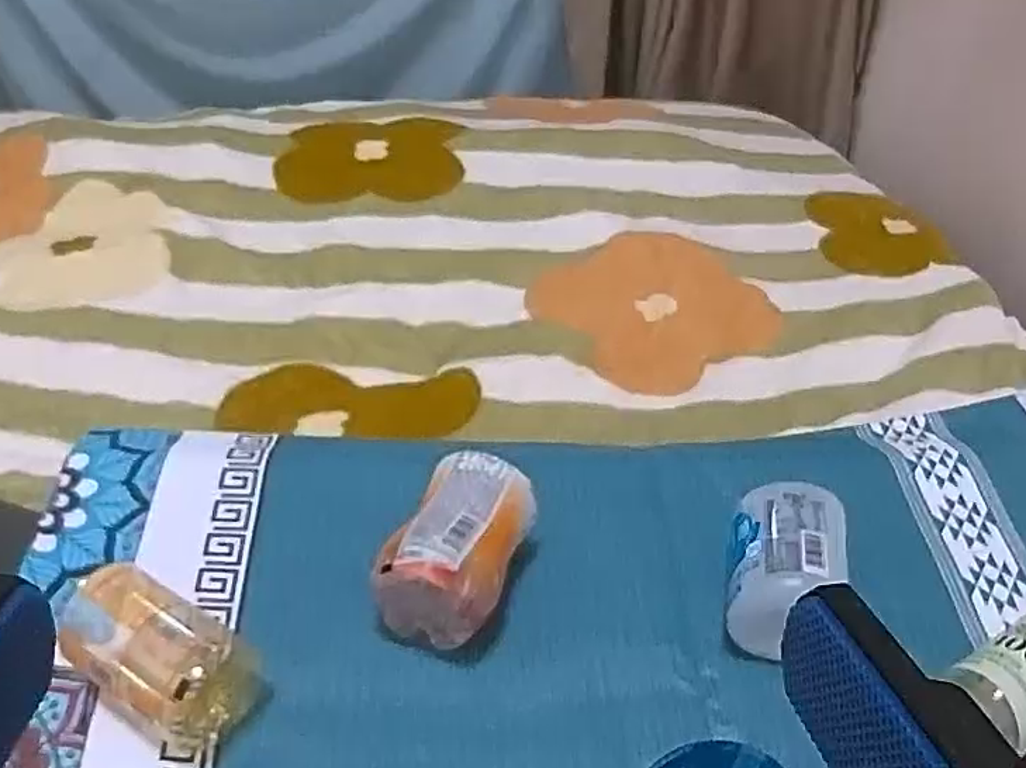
Q: Moving a pointer leftward across the image, is the orange cup at 453,545 reached after the yellow cup at 155,651?
A: no
B: yes
A: A: no
Q: If this photo were flipped horizontally, which side of the orange cup at 453,545 would the pale blue-white cup at 781,566 appear on, left or right?
A: right
B: left
A: B: left
Q: Pulling the pale blue-white cup at 781,566 toward the side edge of the photo it's farthest from: right or left?
A: right
B: left
A: B: left
